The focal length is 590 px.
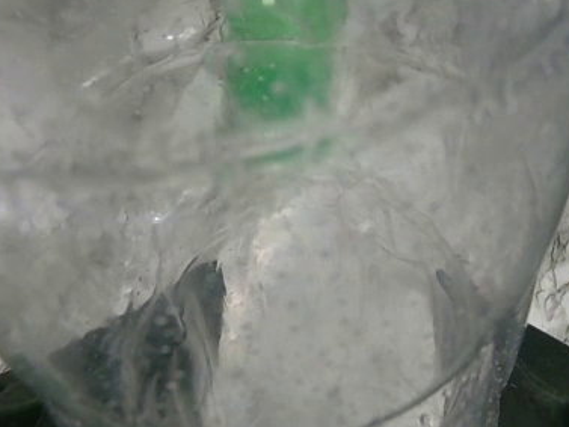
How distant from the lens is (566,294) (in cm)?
32.2

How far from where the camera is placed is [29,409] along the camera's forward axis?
2.73 inches

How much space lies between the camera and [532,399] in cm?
7.1

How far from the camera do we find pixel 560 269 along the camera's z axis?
329 millimetres

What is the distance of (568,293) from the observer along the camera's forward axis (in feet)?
1.059

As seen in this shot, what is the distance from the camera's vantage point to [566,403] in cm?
6.4

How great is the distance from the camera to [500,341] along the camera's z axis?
3.64 inches
